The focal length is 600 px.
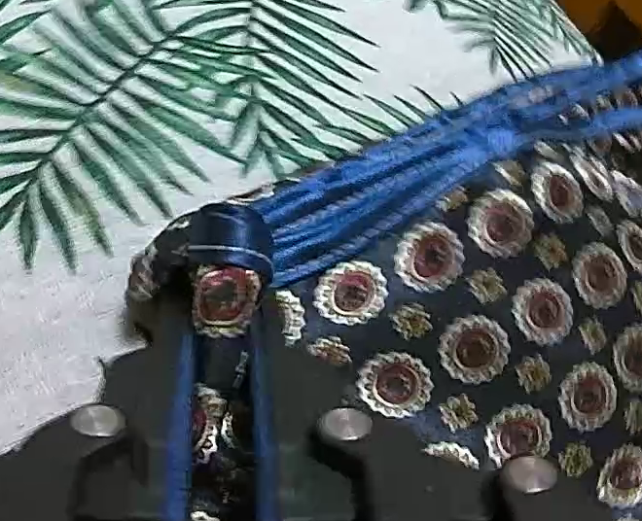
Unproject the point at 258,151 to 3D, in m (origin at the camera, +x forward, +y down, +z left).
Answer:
(0.157, -0.029, 0.016)

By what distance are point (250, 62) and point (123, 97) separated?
0.04 m

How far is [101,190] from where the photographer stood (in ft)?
0.43

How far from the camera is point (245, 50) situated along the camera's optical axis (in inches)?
6.82

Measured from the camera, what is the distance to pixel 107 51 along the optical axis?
0.15m

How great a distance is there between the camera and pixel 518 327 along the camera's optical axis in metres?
0.13

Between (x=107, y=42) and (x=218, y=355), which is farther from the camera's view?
(x=107, y=42)

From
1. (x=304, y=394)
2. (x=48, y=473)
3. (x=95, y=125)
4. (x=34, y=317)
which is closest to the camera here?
(x=48, y=473)

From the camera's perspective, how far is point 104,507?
70 millimetres

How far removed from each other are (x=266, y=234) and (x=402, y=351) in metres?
0.04

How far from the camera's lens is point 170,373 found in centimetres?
9.3

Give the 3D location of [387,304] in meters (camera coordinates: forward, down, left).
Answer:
(0.129, 0.010, -0.014)

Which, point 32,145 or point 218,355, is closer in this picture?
point 218,355

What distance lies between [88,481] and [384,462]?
0.04 m

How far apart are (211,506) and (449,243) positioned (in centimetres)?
7.8

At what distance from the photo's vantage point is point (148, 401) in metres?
0.09

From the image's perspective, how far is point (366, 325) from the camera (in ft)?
0.42

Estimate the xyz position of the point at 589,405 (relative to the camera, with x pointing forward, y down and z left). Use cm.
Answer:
(13.2, 3.6, -6.5)

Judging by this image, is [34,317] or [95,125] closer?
[34,317]

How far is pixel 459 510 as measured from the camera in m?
0.07

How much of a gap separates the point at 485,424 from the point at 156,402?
7.4cm

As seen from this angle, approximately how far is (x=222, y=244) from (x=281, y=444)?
0.144 feet

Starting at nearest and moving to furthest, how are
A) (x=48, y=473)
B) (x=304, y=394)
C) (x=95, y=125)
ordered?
1. (x=48, y=473)
2. (x=304, y=394)
3. (x=95, y=125)
